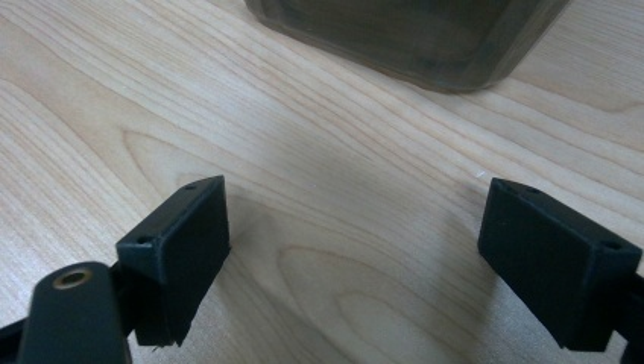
| camera-to-spot at 356,294 distance | 9.5 centimetres |
| camera-to-spot at 585,88 distance | 13.2 centimetres |
| camera-to-spot at 52,111 distance | 12.7 centimetres |
| camera-to-spot at 606,76 distance | 13.5 centimetres |
| camera-to-spot at 49,196 distance | 11.0 centimetres |
| camera-to-spot at 178,99 distance | 13.0 centimetres |
| lens-to-spot at 403,331 distance | 9.0 centimetres |
| the spot at 606,76 / the spot at 356,294 distance | 13.7 centimetres |
